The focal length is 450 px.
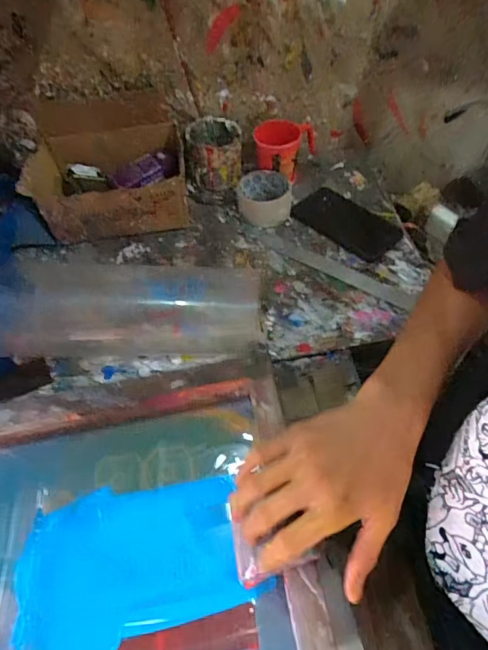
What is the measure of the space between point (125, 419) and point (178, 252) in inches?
11.20

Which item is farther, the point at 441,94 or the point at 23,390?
the point at 441,94

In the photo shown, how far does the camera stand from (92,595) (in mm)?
395

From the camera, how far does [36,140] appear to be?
704mm

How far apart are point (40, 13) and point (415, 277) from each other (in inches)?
23.28

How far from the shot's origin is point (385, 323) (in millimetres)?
567

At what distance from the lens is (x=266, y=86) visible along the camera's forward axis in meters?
0.677

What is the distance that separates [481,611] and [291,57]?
0.685 metres

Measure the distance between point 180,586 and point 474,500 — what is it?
255mm

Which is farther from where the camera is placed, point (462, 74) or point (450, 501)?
point (462, 74)

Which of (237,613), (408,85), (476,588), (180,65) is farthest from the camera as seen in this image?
(408,85)

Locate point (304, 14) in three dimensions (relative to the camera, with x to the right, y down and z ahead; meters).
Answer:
(0.080, -0.412, 0.595)

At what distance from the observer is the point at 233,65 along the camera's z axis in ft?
2.072

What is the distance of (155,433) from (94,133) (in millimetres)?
508

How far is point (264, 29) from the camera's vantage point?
1.956ft

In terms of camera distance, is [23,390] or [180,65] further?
[180,65]

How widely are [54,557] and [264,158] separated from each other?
1.873ft

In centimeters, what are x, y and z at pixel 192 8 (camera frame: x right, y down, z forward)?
(-7.3, -45.1, 63.8)

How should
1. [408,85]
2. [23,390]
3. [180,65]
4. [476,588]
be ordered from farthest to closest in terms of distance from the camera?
[408,85], [180,65], [23,390], [476,588]

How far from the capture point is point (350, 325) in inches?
22.45

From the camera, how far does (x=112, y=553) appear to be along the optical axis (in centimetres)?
41.3

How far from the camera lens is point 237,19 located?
1.964 feet

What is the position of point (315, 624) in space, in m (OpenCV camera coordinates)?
(0.054, 0.227, 0.339)
